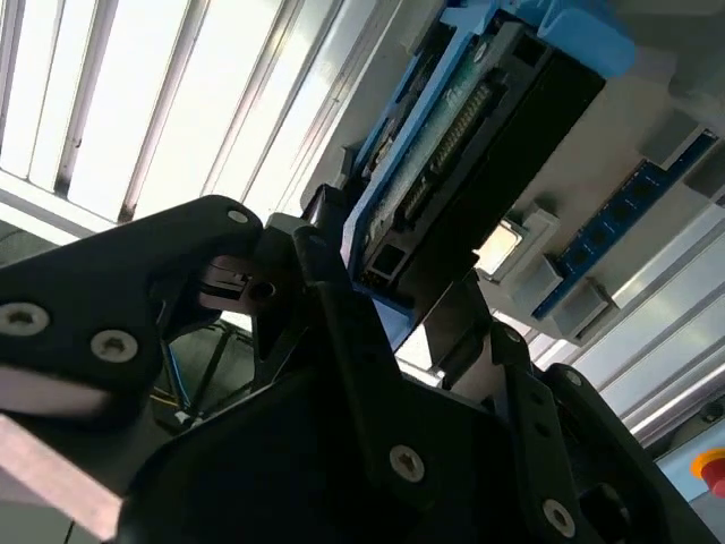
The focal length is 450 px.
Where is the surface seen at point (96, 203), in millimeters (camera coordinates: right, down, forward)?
(-165, -42, 279)

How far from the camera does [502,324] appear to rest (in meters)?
0.123

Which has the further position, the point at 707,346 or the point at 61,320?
the point at 707,346

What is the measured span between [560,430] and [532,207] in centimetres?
19.2

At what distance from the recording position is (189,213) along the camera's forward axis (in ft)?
0.317

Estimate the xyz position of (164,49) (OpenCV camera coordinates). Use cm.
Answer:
(-10.2, -11.5, 23.2)

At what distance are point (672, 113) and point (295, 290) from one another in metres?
0.226

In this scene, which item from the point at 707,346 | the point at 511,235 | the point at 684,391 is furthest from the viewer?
the point at 684,391

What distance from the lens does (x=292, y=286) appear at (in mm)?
106

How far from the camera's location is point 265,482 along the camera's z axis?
60 millimetres

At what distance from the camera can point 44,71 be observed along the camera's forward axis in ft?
0.785

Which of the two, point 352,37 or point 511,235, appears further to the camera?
point 511,235

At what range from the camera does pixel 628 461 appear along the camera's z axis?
9.3cm

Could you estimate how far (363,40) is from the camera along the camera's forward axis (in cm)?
22.7

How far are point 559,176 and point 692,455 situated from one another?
0.252m

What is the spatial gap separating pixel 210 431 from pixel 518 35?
3.55 inches

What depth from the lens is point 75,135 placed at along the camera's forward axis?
259 millimetres
